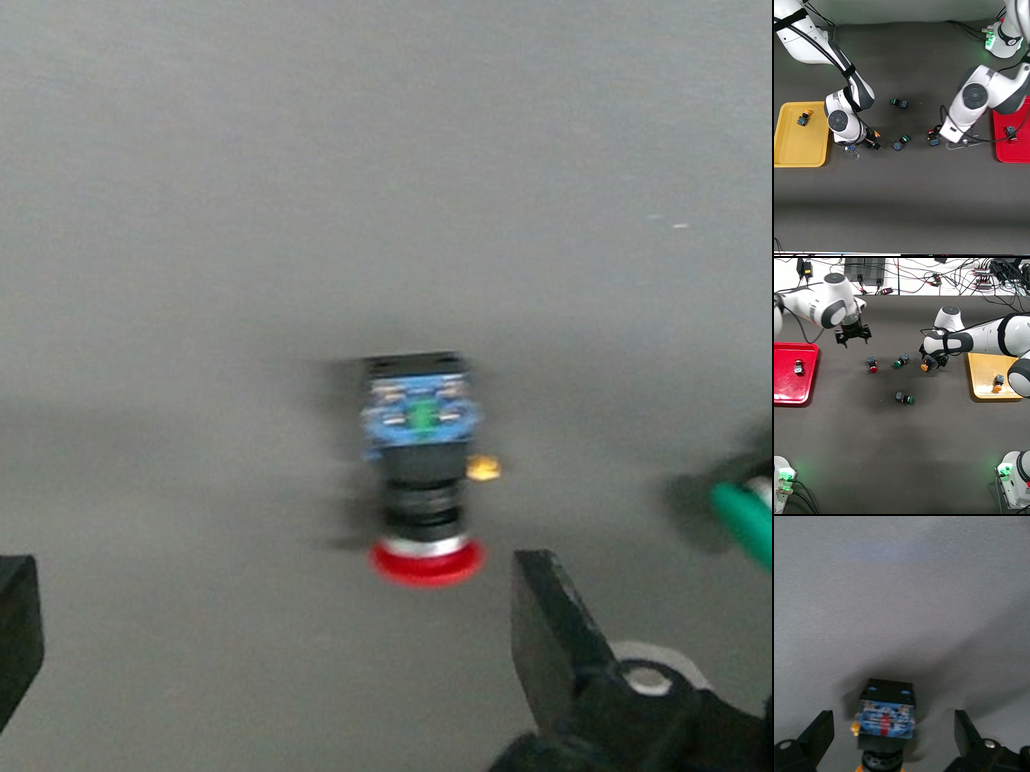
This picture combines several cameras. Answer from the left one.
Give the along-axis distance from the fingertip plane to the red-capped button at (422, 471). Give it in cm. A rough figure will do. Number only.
11

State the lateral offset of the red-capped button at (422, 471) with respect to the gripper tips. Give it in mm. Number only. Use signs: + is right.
+41

